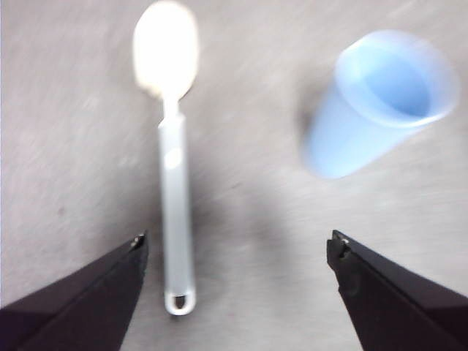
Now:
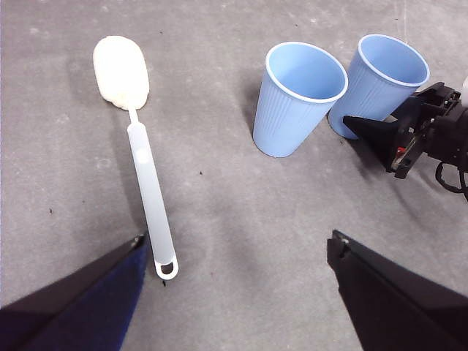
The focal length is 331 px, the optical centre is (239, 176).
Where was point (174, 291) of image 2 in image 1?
[185, 331]
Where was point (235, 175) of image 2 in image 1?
[277, 194]
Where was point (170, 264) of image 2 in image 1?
[185, 296]
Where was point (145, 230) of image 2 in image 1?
[162, 249]
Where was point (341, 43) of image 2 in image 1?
[428, 41]
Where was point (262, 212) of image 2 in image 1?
[302, 245]
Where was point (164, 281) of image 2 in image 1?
[175, 317]
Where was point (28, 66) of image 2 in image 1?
[64, 35]
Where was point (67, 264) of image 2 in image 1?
hidden
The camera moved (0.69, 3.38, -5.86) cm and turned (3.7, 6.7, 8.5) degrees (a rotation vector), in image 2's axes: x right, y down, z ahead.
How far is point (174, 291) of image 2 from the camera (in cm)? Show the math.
Match in image 1: (185, 331)
Lens distortion: small
With the camera's turn undone = (185, 331) rotated by (-3.7, -6.7, -8.5) degrees = (169, 372)
Parallax in y = 372 - 291 = 81 px
Pixels from centre = 372 - 176 = 196 px
Depth = (focal length * move down - pixels from centre * move ahead) / parallax = (331 * 3.38 - 196 * (-5.86)) / 81 = (1118.78 - (-1148.56)) / 81 = 2267.34 / 81 = 28.0 cm
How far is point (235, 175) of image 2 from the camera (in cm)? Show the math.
Match in image 1: (277, 194)
Lens distortion: small
With the camera's turn undone = (277, 194) rotated by (-3.7, -6.7, -8.5) degrees = (242, 212)
Parallax in y = 212 - 175 = 37 px
Pixels from centre = 212 - 176 = 36 px
Depth = (focal length * move down - pixels from centre * move ahead) / parallax = (331 * 3.38 - 36 * (-5.86)) / 37 = (1118.78 - (-210.96)) / 37 = 1329.74 / 37 = 35.9 cm
